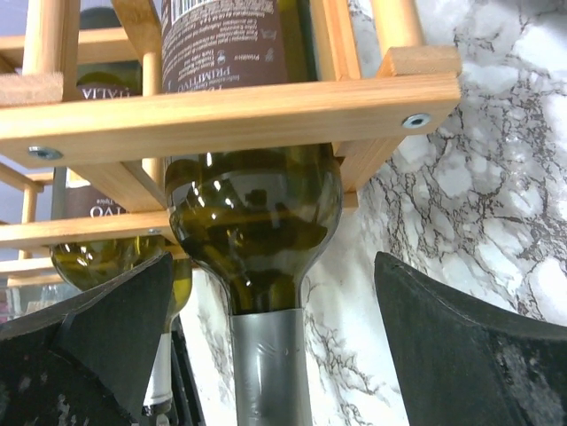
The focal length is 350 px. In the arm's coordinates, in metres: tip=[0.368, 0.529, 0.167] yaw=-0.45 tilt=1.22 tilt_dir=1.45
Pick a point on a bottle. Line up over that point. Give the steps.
Bottle: pixel (254, 213)
Where the gripper would land: (272, 261)
Error right in the image ~ 0.018 m (as if seen from straight overhead; perspective puts the point's pixel left of the landing spot)
Error up in the image ~ 0.013 m
Image right, in the arm's axes = (cos(yaw), sin(yaw)) = (cos(-0.45), sin(-0.45)) = (0.900, -0.435)
Image up, in the arm's axes = (-sin(yaw), cos(yaw)) = (0.435, 0.900)
Move = error right * image right + error up * image up = 0.018 * (0.900, -0.435) + 0.013 * (0.435, 0.900) = (0.022, 0.004) m
Target = tip + move = (0.368, 0.529) + (0.022, 0.004) = (0.390, 0.533) m
Distance to move = sqrt(0.022**2 + 0.004**2) = 0.022 m
Lined up already (within 0.02 m)? 0.022 >= 0.02, so no
